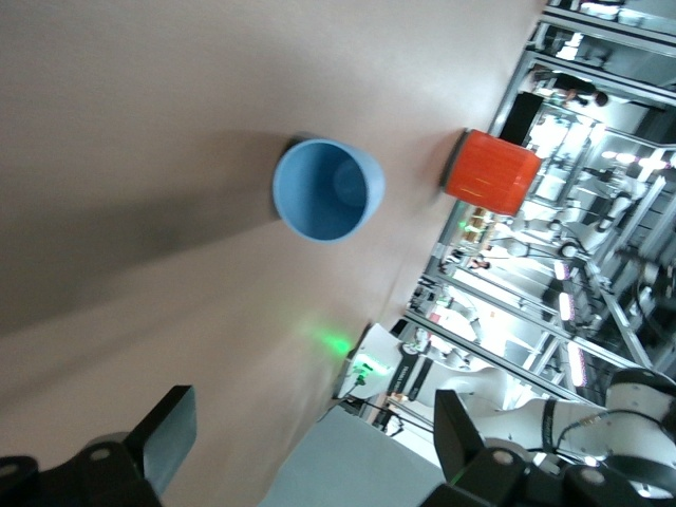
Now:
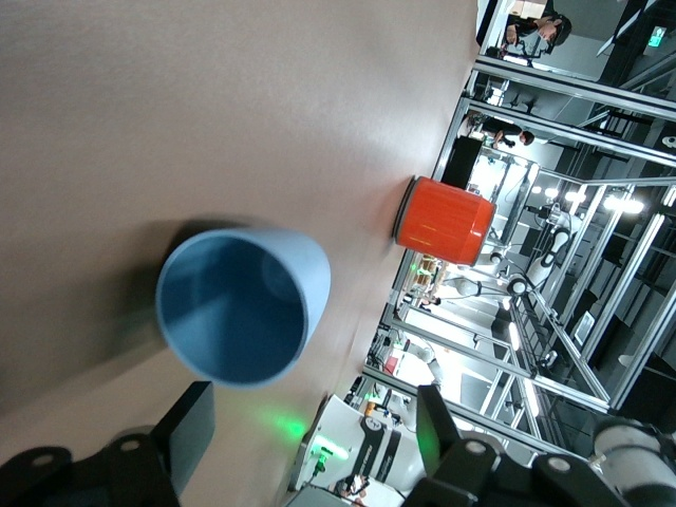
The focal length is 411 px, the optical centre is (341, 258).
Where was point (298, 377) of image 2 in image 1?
[349, 290]
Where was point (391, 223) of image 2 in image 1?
[440, 172]
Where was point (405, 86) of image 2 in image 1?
[458, 41]
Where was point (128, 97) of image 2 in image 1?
[273, 53]
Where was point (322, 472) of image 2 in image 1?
[362, 385]
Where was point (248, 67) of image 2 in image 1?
[336, 31]
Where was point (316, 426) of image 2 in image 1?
[359, 346]
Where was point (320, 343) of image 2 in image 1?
[369, 267]
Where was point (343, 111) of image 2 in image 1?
[401, 63]
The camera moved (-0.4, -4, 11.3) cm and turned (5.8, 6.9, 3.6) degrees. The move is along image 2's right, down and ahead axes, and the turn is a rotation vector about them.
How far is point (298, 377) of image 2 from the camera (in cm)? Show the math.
Match in image 1: (349, 290)
Lens distortion: small
Without the rotation = (349, 290) rotated by (-5.8, -6.9, -3.6) degrees = (302, 334)
Parallax in y = 334 - 377 = -43 px
Pixels from centre = 334 - 258 = 76 px
Depth = (focal length × move down - pixels from centre × move ahead) / parallax = (411 × (-4) - 76 × 11.3) / (-43) = (-1644 - 858.8) / (-43) = -2502.8 / (-43) = 58.2 cm
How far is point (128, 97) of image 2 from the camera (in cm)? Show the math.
Match in image 1: (273, 53)
Lens distortion: small
Without the rotation = (273, 53) rotated by (-5.8, -6.9, -3.6) degrees = (214, 104)
Parallax in x = 214 - 128 = 86 px
Pixels from centre = 214 - 341 = -127 px
Depth = (focal length × move right - pixels from centre × move ahead) / parallax = (411 × (-0.4) - (-127) × 11.3) / 86 = (-164.4 - (-1435.1)) / 86 = 1270.7 / 86 = 14.8 cm
